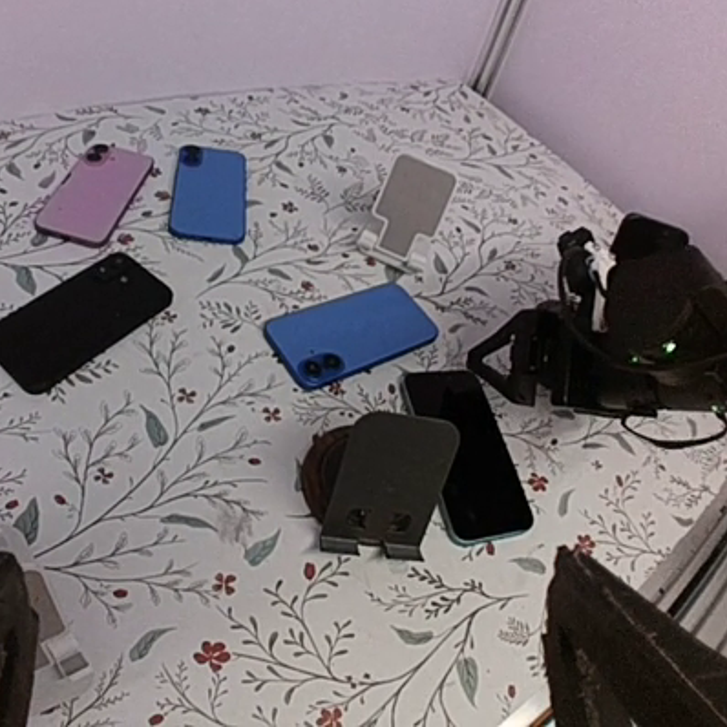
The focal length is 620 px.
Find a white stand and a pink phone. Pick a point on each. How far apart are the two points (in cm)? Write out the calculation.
White stand: pixel (411, 201), depth: about 56.7 cm
Pink phone: pixel (83, 210), depth: about 54.1 cm
Gap in the image plane: about 30.0 cm
Depth gap = 56.7 - 54.1 = 2.6 cm
Straight-line distance = sqrt(gap in the image plane^2 + depth gap^2) = sqrt(30.0^2 + 2.6^2) = 30.1 cm
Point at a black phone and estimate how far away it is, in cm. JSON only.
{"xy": [484, 499], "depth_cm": 41.4}
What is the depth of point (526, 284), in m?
0.623
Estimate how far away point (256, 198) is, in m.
0.621
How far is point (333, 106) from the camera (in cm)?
80.4
